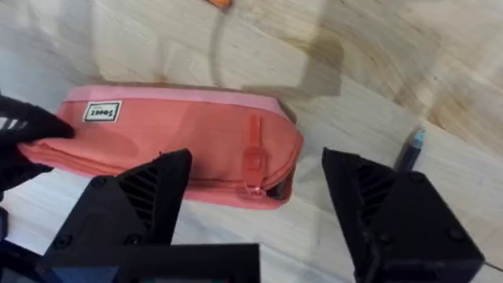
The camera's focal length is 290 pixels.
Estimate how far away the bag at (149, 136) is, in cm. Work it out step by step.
True size ≈ 20.1 cm
Opposite edges: (69, 124), (296, 158)
Size in pixels = √((296 − 69)² + (158 − 124)²) = 230 px
Depth = focal length × true size ÷ size in pixels = 290 × 20.1 ÷ 230 = 25.3 cm
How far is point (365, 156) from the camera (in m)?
0.280
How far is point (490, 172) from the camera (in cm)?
26.8
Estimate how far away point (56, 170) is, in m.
0.355
